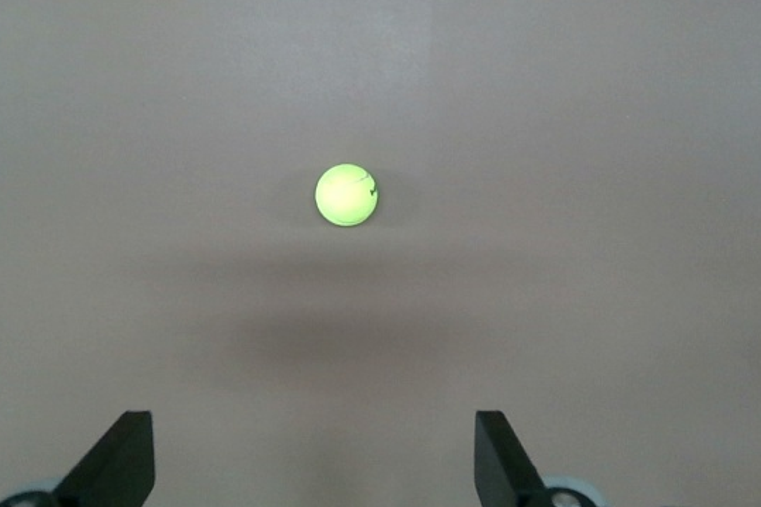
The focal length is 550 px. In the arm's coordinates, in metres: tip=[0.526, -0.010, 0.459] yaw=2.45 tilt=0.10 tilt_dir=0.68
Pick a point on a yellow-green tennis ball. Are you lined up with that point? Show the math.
Yellow-green tennis ball: at (346, 195)
Going straight down, the gripper lands at: (348, 202)
Error right in the image ≈ -0.001 m
Error up in the image ≈ 0.007 m
Image right, in the arm's axes = (cos(yaw), sin(yaw)) = (cos(2.45), sin(2.45)) = (-0.770, 0.638)
Image up, in the arm's axes = (-sin(yaw), cos(yaw)) = (-0.638, -0.770)
Move = error right × image right + error up × image up = -0.001 × (-0.770, 0.638) + 0.007 × (-0.638, -0.770) = (-0.004, -0.006) m
Target = tip + move = (0.526, -0.010) + (-0.004, -0.006) = (0.522, -0.016) m
Distance to move = √((-0.004)² + (-0.006)²) = 0.007 m
Lined up (within 0.02 m)? 0.007 < 0.02, so yes
